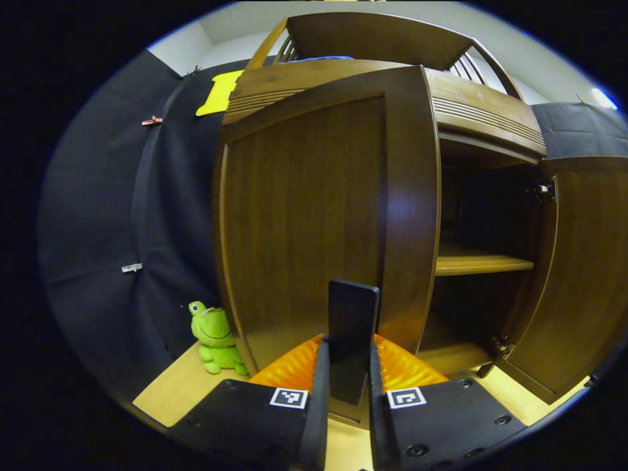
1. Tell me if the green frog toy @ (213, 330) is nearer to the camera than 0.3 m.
No.
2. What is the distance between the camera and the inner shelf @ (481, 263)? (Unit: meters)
0.266 m.
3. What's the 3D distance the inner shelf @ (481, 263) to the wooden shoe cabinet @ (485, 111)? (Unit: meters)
0.298 m.
